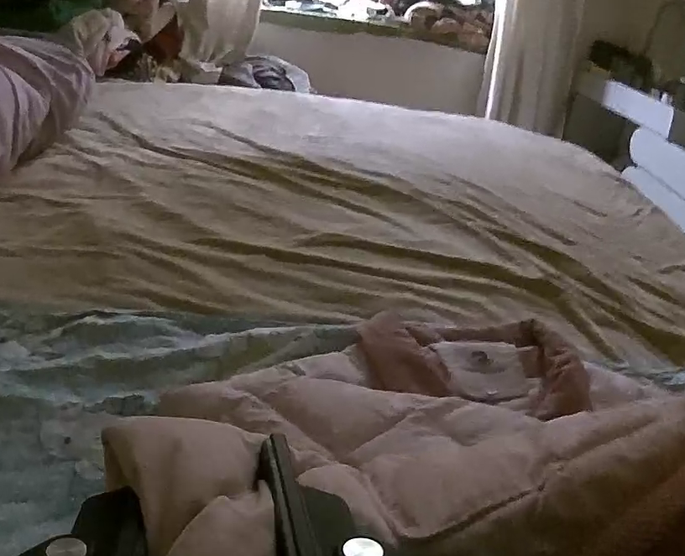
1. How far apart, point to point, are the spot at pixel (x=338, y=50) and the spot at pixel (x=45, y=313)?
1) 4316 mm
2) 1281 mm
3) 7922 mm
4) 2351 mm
4)
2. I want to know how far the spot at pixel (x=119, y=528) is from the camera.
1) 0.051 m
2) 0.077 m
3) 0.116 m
2)
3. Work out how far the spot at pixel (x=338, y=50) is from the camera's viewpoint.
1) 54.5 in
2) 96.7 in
2)
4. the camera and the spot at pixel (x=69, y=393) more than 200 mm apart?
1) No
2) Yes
2)
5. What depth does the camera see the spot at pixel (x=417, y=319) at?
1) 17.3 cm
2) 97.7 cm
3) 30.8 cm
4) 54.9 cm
4)
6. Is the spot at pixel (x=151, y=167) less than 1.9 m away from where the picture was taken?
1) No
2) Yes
2)
